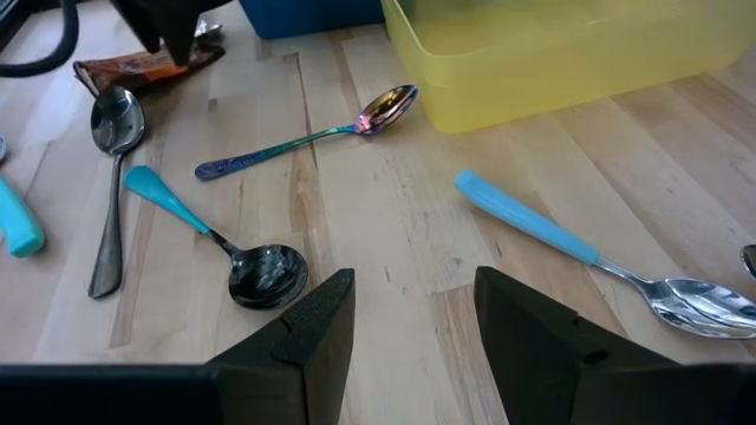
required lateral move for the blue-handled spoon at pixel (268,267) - left
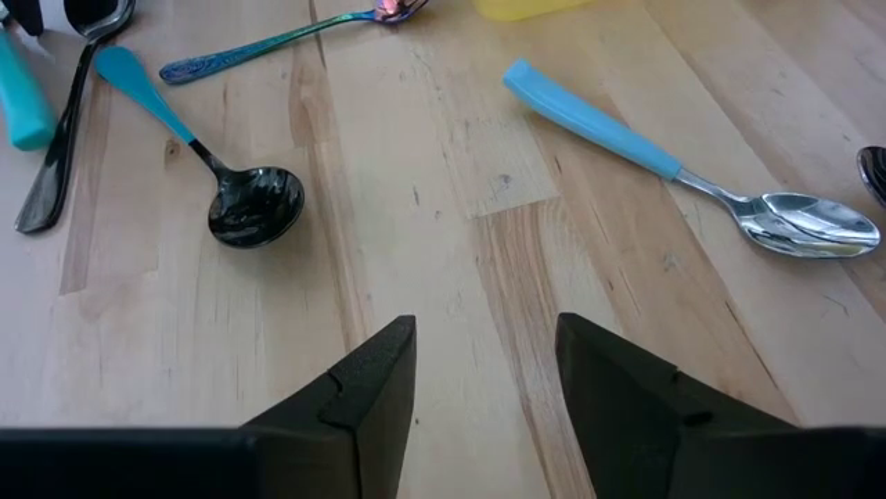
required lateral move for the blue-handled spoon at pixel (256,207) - left
